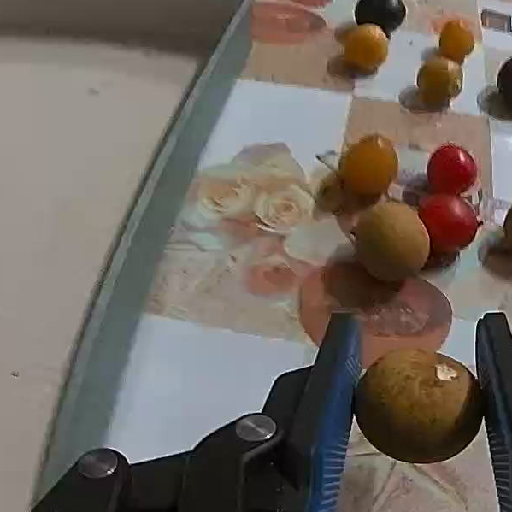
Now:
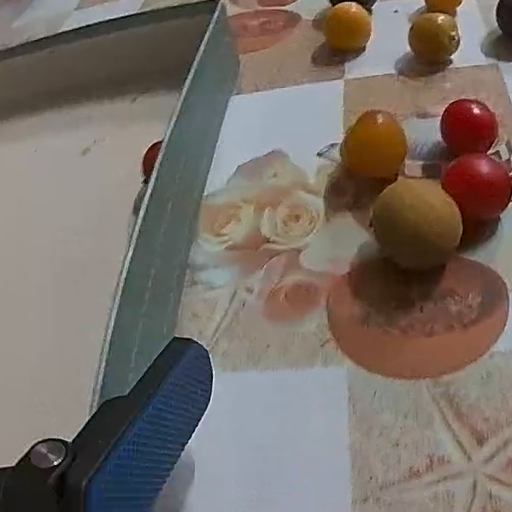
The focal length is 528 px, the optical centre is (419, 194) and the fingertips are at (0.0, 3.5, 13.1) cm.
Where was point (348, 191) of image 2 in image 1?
[337, 198]
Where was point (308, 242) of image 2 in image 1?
[293, 231]
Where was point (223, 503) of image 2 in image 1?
[180, 435]
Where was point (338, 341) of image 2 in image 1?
[303, 322]
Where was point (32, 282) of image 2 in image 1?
[26, 200]
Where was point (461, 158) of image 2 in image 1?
[440, 196]
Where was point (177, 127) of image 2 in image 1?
[197, 103]
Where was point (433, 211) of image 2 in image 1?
[407, 234]
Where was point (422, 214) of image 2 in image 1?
[397, 235]
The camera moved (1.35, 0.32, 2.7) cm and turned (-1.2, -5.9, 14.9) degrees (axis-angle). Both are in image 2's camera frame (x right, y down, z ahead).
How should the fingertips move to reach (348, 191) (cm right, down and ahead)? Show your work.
Same point in image 1: (337, 198)
Lens distortion: small
Without the rotation = (337, 198) rotated by (1.2, 5.9, -14.9) degrees = (394, 201)
Shift in x = 394 - 348 = 46 px
Pixels from centre = 394 - 419 = -25 px
Depth = (focal length × move right - pixels from centre × move ahead) / shift = (528 × 1.35 - (-25) × 2.7) / 46 = (712.8 - (-67.5)) / 46 = 780.3 / 46 = 17.0 cm
Right of the camera = (x - centre x) × depth / focal length = (348 - 419) × 17.0 / 528 = -2.3 cm
Down from the camera = (y - centre y) × depth / focal length = (191 - 194) × 17.0 / 528 = -0.1 cm
From the fingertips = (right, down, depth) - fingertips = (-2.3, -0.1, 17.0) - (0.0, 3.5, 13.1) = (-2.3, -3.6, 3.9) cm
If I closed now, would that point be between the fingertips? no
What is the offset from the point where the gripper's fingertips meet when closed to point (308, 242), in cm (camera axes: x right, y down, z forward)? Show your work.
Same point in image 1: (293, 231)
Lens distortion: small
Without the rotation = (293, 231) rotated by (1.2, 5.9, -14.9) degrees = (361, 243)
Shift in x = 361 - 308 = 53 px
Pixels from centre = 361 - 419 = -58 px
Depth = (focal length × move right - pixels from centre × move ahead) / shift = (528 × 1.35 - (-58) × 2.7) / 53 = (712.8 - (-156.6)) / 53 = 869.4 / 53 = 16.4 cm
Right of the camera = (x - centre x) × depth / focal length = (308 - 419) × 16.4 / 528 = -3.4 cm
Down from the camera = (y - centre y) × depth / focal length = (242 - 194) × 16.4 / 528 = 1.5 cm
From the fingertips = (right, down, depth) - fingertips = (-3.4, 1.5, 16.4) - (0.0, 3.5, 13.1) = (-3.4, -2.0, 3.3) cm
If I closed now, would that point be between the fingertips? no
